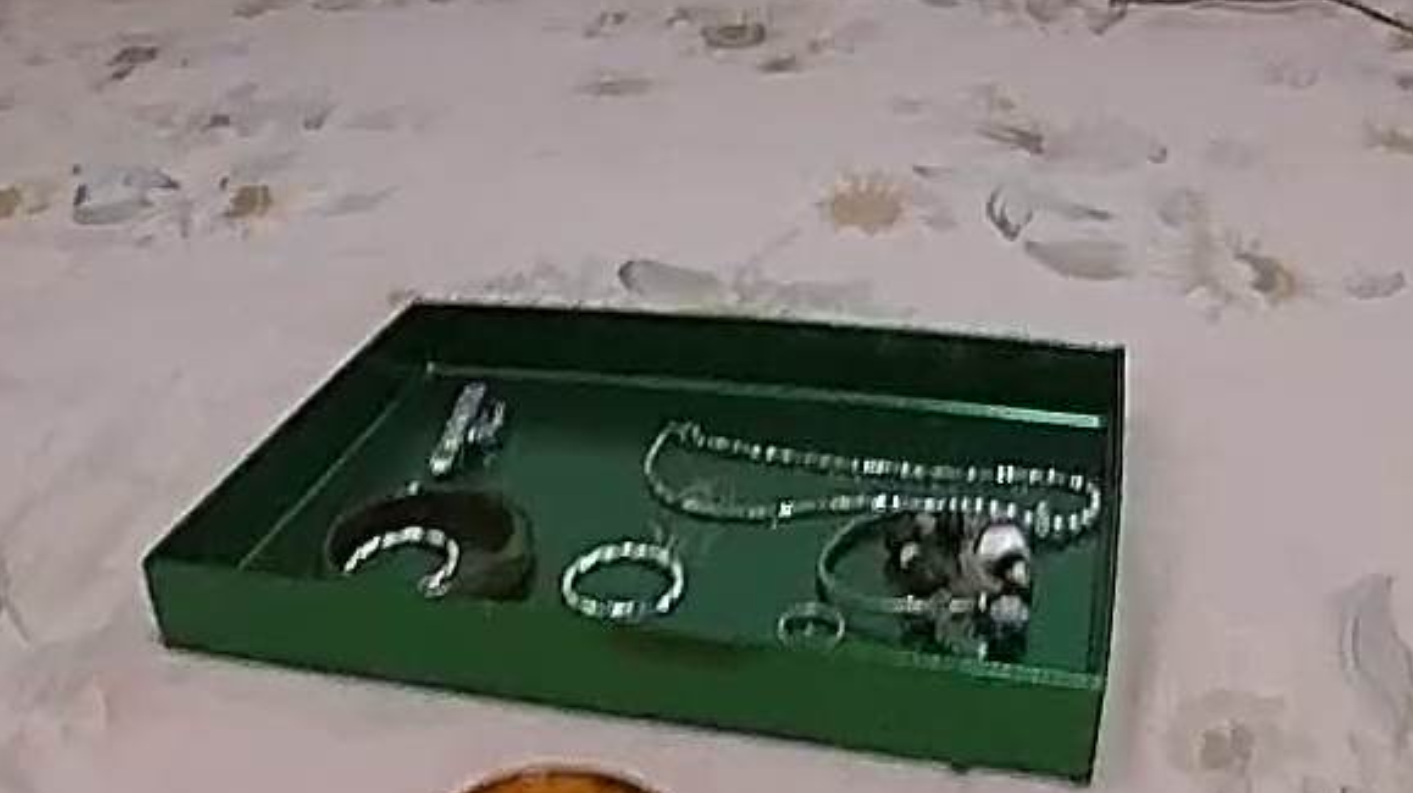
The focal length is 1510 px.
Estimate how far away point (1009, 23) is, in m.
1.135
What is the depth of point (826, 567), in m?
0.490
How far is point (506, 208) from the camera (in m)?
0.813
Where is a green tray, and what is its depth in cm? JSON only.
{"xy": [584, 381], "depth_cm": 62.8}
